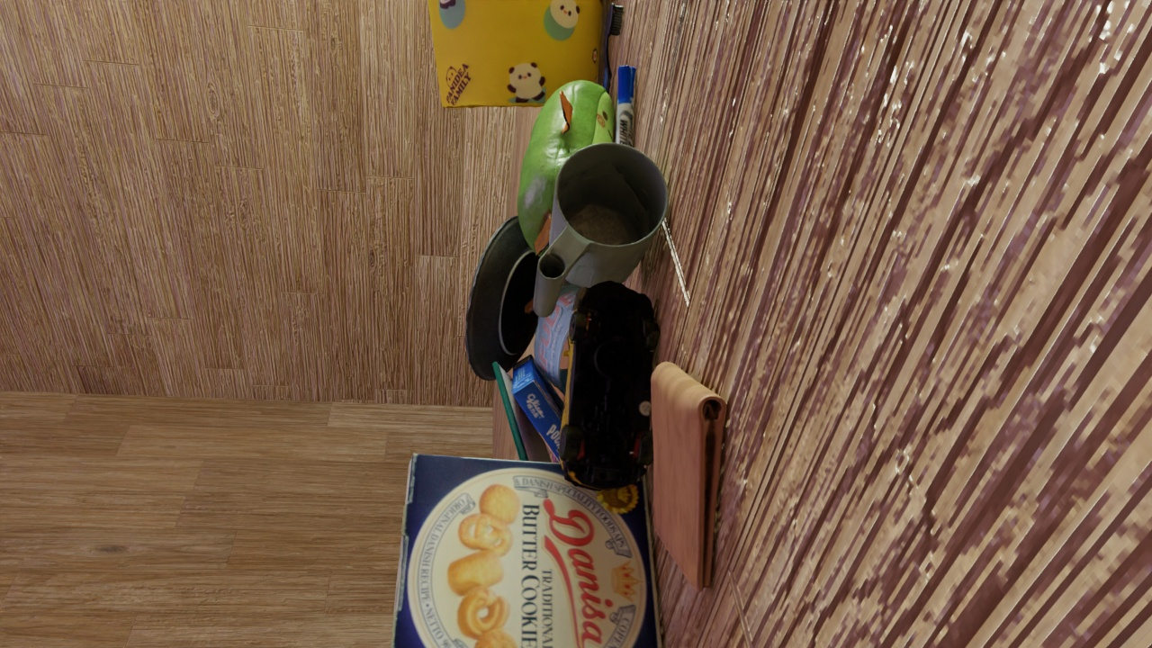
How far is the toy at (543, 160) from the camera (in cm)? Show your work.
Edges: (604, 87), (519, 227)
True size ≈ 15.9 cm
Apparent size = √((604 - 519)² + (227 - 87)²) = 164 px
Focal length ≈ 830 px
Depth = focal length · true size / apparent size = 830 · 15.9 / 164 = 80.5 cm
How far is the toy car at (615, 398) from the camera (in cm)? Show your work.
Edges: (615, 282), (603, 490)
True size ≈ 15.5 cm
Apparent size = √((615 - 603)² + (490 - 282)²) = 208 px
Depth = focal length · true size / apparent size = 830 · 15.5 / 208 = 61.9 cm
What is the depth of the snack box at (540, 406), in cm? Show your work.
Edges: (528, 355), (555, 457)
True size ≈ 10.4 cm
Apparent size = √((555 - 528)² + (457 - 355)²) = 106 px
Depth = focal length · true size / apparent size = 830 · 10.4 / 106 = 81.4 cm
